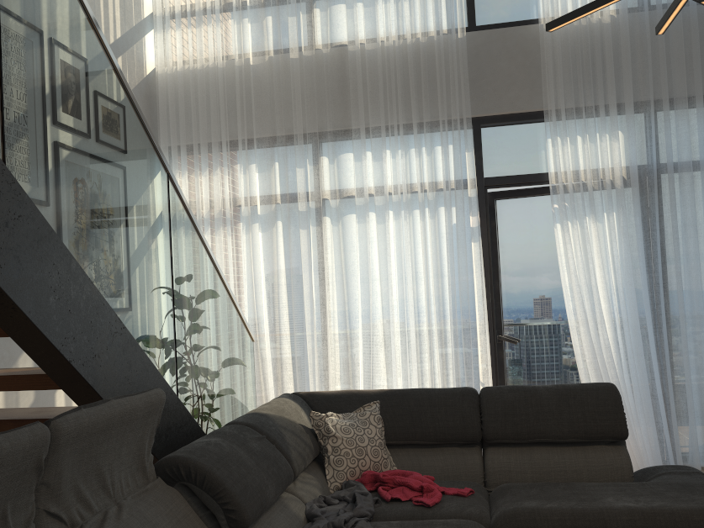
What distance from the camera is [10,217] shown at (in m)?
1.79

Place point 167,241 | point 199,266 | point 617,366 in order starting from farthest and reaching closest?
point 617,366, point 199,266, point 167,241

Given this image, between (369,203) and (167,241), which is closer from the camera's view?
(167,241)

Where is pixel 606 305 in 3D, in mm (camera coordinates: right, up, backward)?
(1660, -272, -4919)

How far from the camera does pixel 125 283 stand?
2474 millimetres

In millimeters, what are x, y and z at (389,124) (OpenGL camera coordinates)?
(260, 982, -5298)

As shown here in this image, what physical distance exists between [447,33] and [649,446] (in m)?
3.12

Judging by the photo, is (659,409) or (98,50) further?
(659,409)

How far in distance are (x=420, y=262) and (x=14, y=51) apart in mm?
3712

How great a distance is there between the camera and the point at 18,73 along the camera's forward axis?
1.94 m

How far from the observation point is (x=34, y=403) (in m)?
3.87

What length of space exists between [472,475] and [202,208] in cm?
301

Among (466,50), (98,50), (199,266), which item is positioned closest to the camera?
(98,50)

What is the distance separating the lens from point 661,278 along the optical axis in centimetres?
496

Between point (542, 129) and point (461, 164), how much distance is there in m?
0.71

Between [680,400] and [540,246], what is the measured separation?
140 centimetres

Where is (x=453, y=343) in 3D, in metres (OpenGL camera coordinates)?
(0.70, -0.55, -5.15)

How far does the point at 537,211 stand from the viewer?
5.53m

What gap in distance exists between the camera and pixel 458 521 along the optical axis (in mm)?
2650

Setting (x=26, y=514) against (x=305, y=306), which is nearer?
(x=26, y=514)

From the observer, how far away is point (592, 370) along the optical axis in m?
4.81

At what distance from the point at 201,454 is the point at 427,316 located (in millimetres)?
2986

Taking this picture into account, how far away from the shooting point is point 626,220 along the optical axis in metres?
4.96
